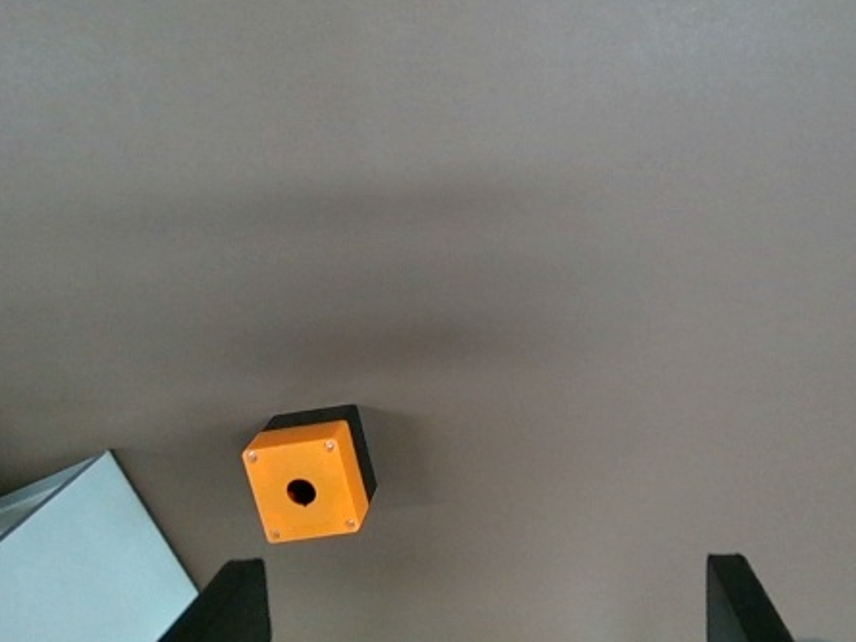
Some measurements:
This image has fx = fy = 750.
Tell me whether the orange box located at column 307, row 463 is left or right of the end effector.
left
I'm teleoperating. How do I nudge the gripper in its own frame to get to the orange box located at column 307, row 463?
left by 15.2 cm, down by 10.3 cm, forward by 36.7 cm
